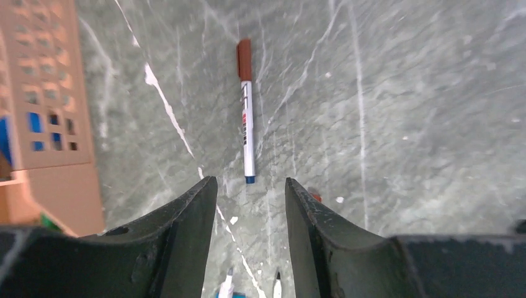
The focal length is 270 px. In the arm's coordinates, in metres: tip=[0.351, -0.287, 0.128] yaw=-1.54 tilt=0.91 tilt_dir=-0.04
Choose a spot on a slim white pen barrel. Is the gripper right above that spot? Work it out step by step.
Slim white pen barrel: pixel (245, 84)
Spot straight below the gripper: (245, 171)
Gap right in the image: about -0.001 m
Gap up in the image: about 0.085 m
Image right, in the arm's axes = (cos(yaw), sin(yaw)) = (cos(-1.54), sin(-1.54)) = (0.031, -1.000)
Image up, in the arm's axes = (-sin(yaw), cos(yaw)) = (1.000, 0.031)
Move = gap right * image right + gap up * image up = -0.001 * (0.031, -1.000) + 0.085 * (1.000, 0.031) = (0.085, 0.004) m
Target = tip + move = (0.351, -0.287) + (0.085, 0.004) = (0.436, -0.283) m
Length of the move = sqrt(0.085^2 + 0.004^2) = 0.085 m
Lined up (within 0.02 m)? 0.085 >= 0.02, so no
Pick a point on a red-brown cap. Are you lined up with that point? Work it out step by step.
Red-brown cap: pixel (244, 51)
Spot straight below the gripper: (245, 171)
Gap right in the image: about -0.003 m
Gap up in the image: about 0.117 m
Image right, in the arm's axes = (cos(yaw), sin(yaw)) = (cos(-1.54), sin(-1.54)) = (0.031, -1.000)
Image up, in the arm's axes = (-sin(yaw), cos(yaw)) = (1.000, 0.031)
Move = gap right * image right + gap up * image up = -0.003 * (0.031, -1.000) + 0.117 * (1.000, 0.031) = (0.117, 0.007) m
Target = tip + move = (0.351, -0.287) + (0.117, 0.007) = (0.468, -0.280) m
Length of the move = sqrt(0.117^2 + 0.007^2) = 0.117 m
Lined up (within 0.02 m)? 0.117 >= 0.02, so no
